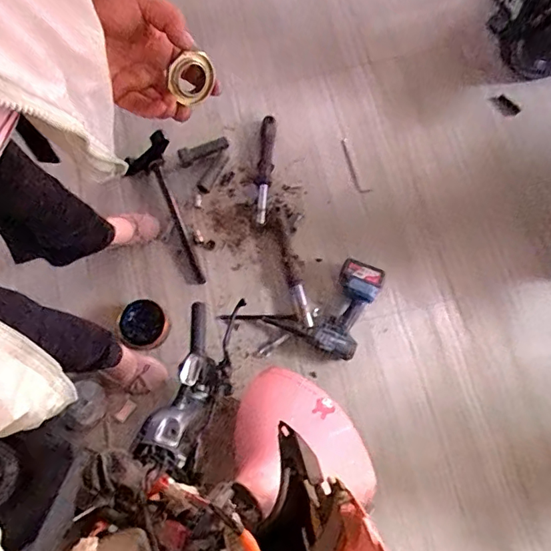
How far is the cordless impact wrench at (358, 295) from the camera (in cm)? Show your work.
Edges: (366, 263), (327, 355)
Actual size across the view ≈ 25.4 cm
Size in pixels = sqrt((366 - 327)^2 + (355 - 263)^2) = 100 px
Focal length ≈ 480 px
Distance from the camera = focal length * actual size / size in pixels = 480 * 25.4 / 100 = 121.9 cm
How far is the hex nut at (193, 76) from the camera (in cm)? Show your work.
Edges: (190, 50), (190, 107)
Actual size across the view ≈ 5.0 cm
Size in pixels = 107 - 50 = 57 px
Distance from the camera = focal length * actual size / size in pixels = 480 * 5.0 / 57 = 42.1 cm
